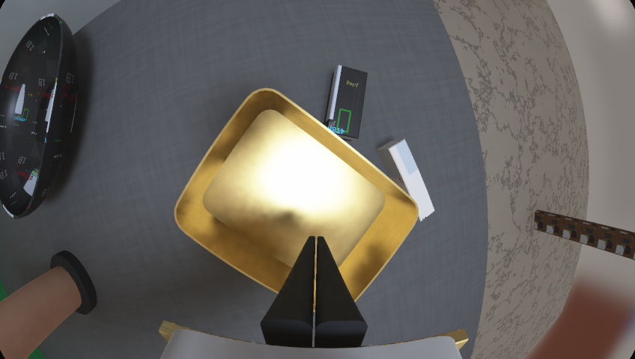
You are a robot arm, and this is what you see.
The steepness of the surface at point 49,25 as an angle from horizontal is 76°.
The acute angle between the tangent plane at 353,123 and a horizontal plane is 0°.
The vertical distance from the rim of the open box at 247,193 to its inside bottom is 5 centimetres.
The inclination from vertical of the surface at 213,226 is 0°.
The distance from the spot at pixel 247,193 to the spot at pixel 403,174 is 13 centimetres.
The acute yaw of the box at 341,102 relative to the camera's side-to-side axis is 80°.
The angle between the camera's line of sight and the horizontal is 80°.
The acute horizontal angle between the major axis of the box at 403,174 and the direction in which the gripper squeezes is 59°.
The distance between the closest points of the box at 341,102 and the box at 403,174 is 3 centimetres.
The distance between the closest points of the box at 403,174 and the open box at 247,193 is 1 centimetre.
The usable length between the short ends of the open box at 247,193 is 14 centimetres.
